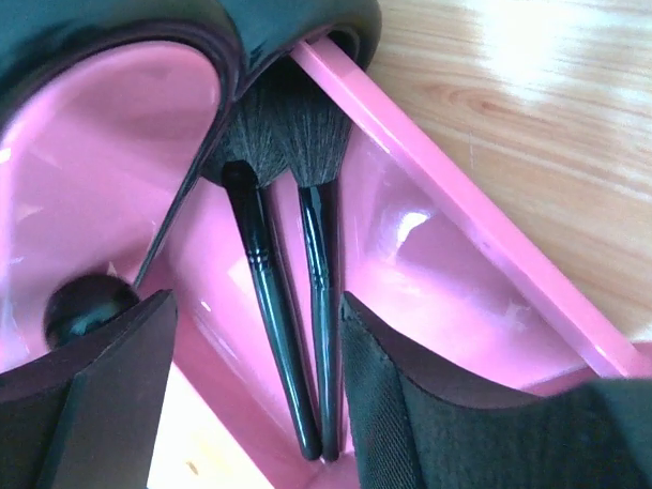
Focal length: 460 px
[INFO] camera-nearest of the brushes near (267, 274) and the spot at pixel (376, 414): the spot at pixel (376, 414)
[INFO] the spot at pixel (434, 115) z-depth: 0.15 metres
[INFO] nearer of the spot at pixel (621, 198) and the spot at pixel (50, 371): the spot at pixel (50, 371)
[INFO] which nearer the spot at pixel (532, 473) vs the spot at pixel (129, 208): the spot at pixel (532, 473)
